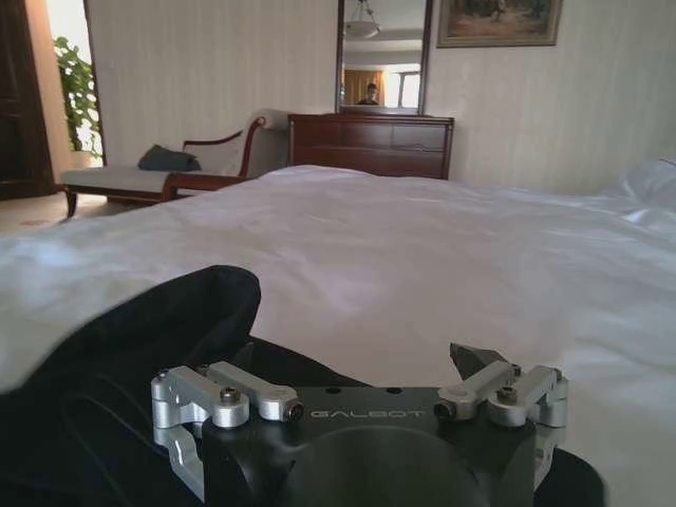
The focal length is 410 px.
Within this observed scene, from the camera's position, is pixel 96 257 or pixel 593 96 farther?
pixel 593 96

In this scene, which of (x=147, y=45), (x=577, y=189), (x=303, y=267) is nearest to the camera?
(x=303, y=267)

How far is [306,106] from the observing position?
11.060ft

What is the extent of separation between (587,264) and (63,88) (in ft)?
17.552

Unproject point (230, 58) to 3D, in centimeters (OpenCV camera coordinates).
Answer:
(-86.0, -166.3, 343.3)

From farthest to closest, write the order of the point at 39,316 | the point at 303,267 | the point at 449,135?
the point at 449,135, the point at 303,267, the point at 39,316

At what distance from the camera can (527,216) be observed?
759mm

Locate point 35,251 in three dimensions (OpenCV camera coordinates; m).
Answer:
(-0.350, -0.006, 0.480)

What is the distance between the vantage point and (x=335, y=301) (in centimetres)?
38.7

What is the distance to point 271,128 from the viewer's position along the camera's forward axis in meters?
2.856

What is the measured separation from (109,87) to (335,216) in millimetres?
4011

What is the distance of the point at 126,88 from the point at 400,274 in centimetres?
415.8

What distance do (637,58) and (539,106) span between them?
24.74 inches

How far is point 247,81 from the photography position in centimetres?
344.9

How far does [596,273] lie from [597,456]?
30.9 cm

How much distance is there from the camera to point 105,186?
3228 mm

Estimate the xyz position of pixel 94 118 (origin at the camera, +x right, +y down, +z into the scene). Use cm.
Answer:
(-257.1, -149.0, 440.1)

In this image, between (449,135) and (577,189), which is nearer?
(449,135)

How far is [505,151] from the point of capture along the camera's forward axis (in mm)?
3083

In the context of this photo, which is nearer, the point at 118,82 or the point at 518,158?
the point at 518,158

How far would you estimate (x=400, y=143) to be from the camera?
281.9cm

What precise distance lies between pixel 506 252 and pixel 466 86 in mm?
2897

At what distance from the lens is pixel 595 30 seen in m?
2.736
